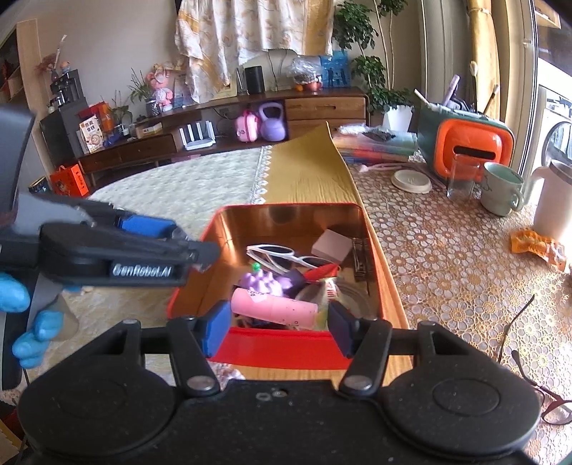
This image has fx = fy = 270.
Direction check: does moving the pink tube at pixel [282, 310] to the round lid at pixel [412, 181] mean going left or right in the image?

right

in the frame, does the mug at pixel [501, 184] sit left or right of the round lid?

right

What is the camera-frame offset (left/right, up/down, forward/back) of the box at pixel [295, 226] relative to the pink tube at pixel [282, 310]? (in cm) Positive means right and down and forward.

[1.7, -5.7, 21.0]

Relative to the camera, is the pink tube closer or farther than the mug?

closer

